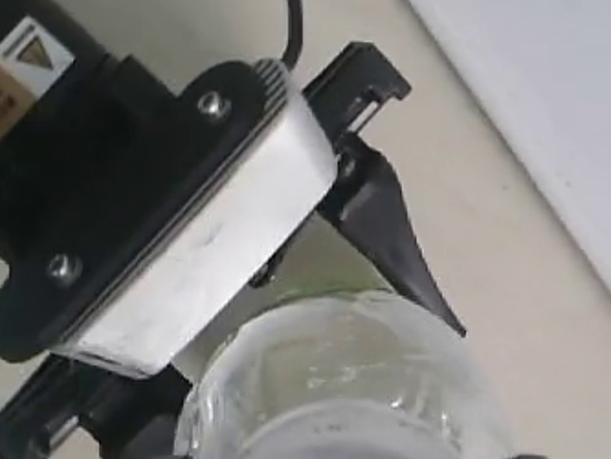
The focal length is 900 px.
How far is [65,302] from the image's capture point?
0.597 feet

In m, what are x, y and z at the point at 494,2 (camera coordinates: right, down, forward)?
(0.071, -0.085, 0.344)

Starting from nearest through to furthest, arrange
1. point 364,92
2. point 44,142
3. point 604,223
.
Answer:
point 44,142
point 364,92
point 604,223

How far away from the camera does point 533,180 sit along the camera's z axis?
342 mm

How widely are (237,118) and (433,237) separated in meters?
0.175

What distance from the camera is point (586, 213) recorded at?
1.111ft

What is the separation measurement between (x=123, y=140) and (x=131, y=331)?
6.2 cm

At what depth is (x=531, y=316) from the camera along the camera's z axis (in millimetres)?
341

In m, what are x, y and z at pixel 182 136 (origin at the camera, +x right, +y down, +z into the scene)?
(-0.025, -0.019, 0.188)

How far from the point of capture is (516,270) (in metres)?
0.342

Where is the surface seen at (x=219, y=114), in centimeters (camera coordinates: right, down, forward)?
(-1.7, -2.3, 18.5)

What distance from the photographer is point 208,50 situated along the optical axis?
1.162 feet

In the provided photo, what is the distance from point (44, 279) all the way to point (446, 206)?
19.2 centimetres

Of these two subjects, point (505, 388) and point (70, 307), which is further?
point (505, 388)

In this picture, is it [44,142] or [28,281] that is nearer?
[28,281]

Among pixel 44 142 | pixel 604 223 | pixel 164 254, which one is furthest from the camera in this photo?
pixel 604 223

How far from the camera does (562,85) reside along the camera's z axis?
1.119 ft

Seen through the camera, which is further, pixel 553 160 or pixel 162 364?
pixel 553 160

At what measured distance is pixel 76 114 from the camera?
0.232 metres

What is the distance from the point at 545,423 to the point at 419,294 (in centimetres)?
9.9

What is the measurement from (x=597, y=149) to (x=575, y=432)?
0.108m

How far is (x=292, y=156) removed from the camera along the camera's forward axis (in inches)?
7.37
